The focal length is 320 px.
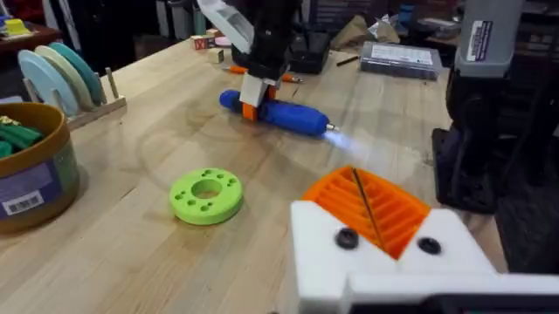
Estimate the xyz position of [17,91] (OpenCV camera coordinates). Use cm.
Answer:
(-114.2, -30.5, 140.2)

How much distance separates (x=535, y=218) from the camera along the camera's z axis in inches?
58.26

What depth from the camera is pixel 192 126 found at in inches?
21.77

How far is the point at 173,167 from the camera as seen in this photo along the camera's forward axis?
0.459 metres

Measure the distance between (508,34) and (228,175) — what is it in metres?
0.362

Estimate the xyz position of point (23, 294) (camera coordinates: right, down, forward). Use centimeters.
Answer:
(-23.5, 12.4, 29.4)

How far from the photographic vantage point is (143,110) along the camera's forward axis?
59.3 centimetres

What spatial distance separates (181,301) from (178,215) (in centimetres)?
10.2

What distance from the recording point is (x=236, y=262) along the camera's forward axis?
0.333 m

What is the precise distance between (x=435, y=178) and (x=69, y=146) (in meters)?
0.479

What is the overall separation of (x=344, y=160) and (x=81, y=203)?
36.2 centimetres

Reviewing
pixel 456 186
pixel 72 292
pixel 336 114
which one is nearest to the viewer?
pixel 72 292

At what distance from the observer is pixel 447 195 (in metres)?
0.419

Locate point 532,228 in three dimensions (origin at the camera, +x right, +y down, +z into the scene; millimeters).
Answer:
(1151, 306, 1433)

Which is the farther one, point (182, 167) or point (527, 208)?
point (527, 208)

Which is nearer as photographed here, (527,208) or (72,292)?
(72,292)

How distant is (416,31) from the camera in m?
1.410

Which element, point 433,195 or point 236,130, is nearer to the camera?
point 433,195

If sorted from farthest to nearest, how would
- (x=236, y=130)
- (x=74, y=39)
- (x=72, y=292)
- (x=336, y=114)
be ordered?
1. (x=74, y=39)
2. (x=336, y=114)
3. (x=236, y=130)
4. (x=72, y=292)

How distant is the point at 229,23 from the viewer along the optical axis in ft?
1.631

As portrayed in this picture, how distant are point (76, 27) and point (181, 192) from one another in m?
2.507

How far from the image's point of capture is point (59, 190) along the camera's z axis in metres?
0.360

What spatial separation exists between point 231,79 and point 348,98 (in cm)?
26.9
